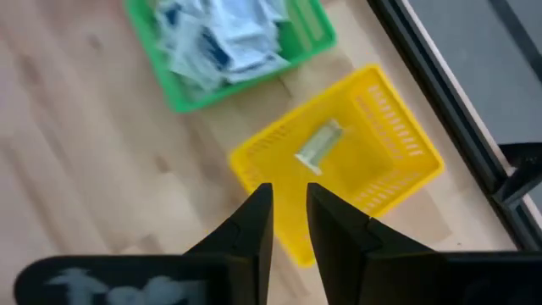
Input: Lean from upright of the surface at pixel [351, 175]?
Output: roughly 89 deg
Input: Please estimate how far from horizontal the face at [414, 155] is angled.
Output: roughly 79 deg
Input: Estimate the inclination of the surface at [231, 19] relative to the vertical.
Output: roughly 81 deg
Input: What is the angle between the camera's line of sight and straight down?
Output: roughly 6 deg
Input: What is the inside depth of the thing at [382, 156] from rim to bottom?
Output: roughly 6 centimeters
